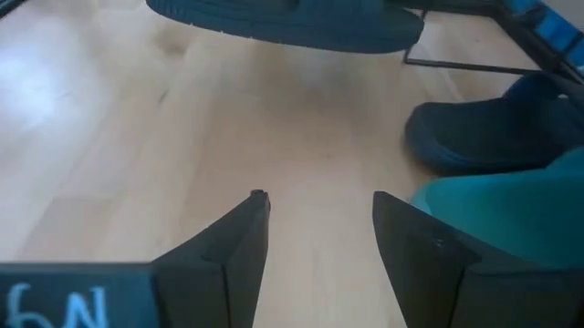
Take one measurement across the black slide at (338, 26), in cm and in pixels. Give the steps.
True size ≈ 19.0 cm
Opposite edges: (199, 26), (422, 26)
Size in pixels = 422 - 199 = 223 px
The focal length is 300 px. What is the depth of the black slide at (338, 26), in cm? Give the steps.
Depth = focal length × true size / size in pixels = 300 × 19.0 / 223 = 25.6 cm
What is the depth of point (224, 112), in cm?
28.9
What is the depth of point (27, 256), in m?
0.183
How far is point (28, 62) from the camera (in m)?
0.312
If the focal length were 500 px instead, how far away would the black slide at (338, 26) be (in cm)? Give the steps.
Depth = focal length × true size / size in pixels = 500 × 19.0 / 223 = 42.6 cm
